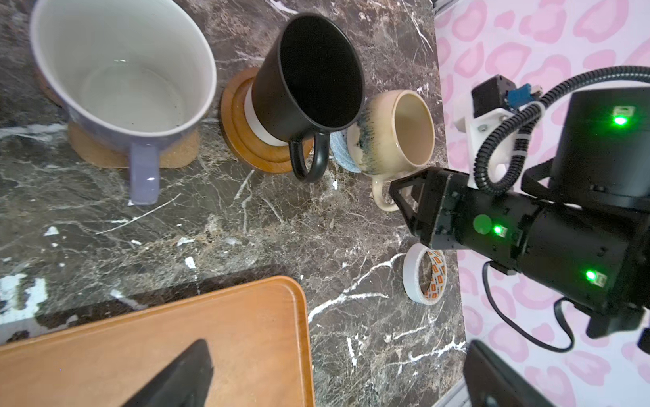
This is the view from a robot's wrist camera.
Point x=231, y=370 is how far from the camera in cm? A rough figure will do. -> 26 cm
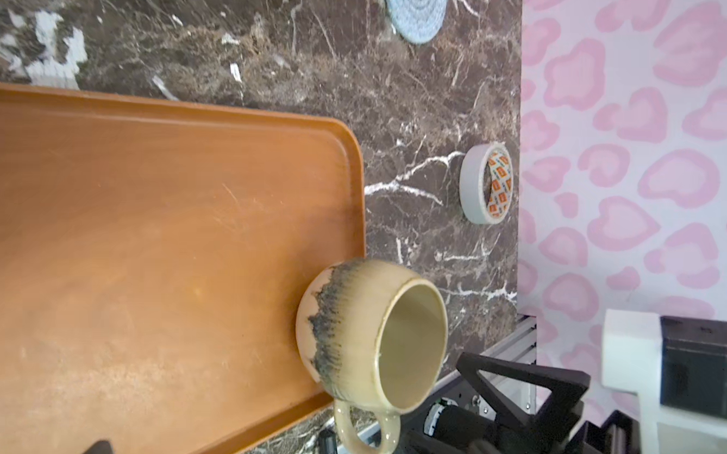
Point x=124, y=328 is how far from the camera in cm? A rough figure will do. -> 19 cm
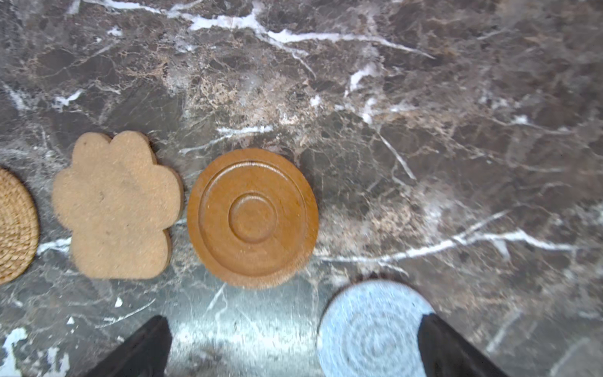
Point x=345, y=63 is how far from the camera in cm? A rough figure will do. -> 21 cm
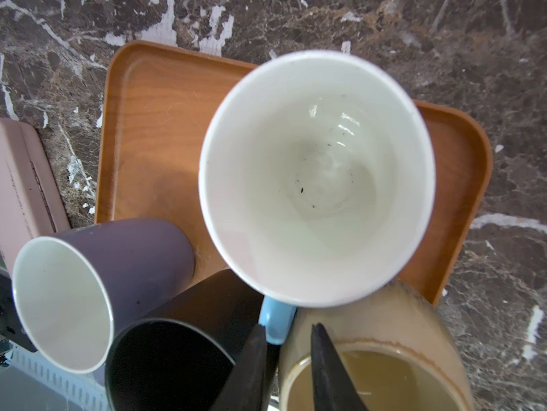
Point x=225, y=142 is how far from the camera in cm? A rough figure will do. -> 9 cm
